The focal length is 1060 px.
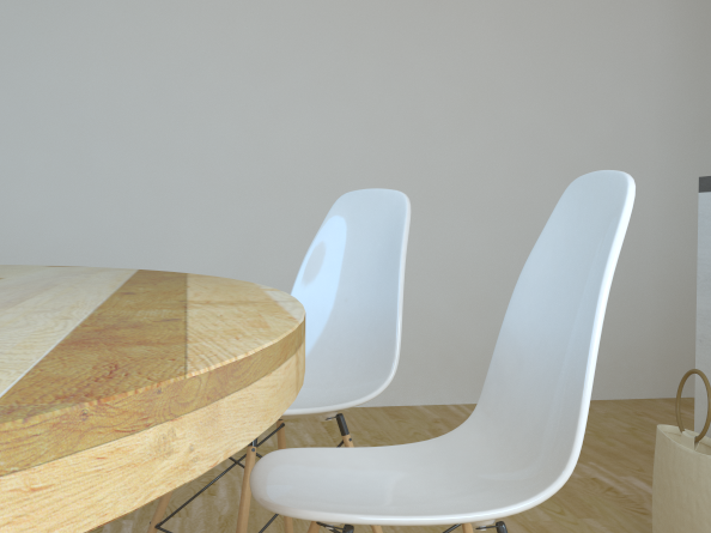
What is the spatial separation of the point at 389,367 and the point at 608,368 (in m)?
3.06

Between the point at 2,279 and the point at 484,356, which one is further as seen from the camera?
the point at 484,356

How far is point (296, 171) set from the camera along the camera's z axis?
185 inches

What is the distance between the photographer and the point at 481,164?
483cm

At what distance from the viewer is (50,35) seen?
453cm

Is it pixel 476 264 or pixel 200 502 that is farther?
pixel 476 264

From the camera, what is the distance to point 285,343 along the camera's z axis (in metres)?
0.90

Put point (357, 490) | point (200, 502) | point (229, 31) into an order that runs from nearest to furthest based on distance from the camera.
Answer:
1. point (357, 490)
2. point (200, 502)
3. point (229, 31)

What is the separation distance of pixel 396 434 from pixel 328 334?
74.5 inches

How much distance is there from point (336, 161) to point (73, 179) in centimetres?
112

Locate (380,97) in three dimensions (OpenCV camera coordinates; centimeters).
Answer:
(11, -76, 475)

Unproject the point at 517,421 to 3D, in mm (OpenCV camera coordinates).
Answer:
(242, 230, 1566)

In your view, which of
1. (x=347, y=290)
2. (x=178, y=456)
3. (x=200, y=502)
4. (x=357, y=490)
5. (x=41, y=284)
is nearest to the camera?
(x=178, y=456)

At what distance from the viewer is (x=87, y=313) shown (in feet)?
3.63

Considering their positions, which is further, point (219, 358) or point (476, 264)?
point (476, 264)

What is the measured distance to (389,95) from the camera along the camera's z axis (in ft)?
15.6

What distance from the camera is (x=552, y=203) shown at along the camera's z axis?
4.89 metres

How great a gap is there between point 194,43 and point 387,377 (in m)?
2.86

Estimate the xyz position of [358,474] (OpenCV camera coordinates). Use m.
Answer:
(0.01, 0.30, 1.56)

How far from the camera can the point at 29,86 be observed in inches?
178

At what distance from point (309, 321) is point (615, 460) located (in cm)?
172

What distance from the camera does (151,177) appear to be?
4.61 metres

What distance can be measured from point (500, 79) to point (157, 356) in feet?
14.0
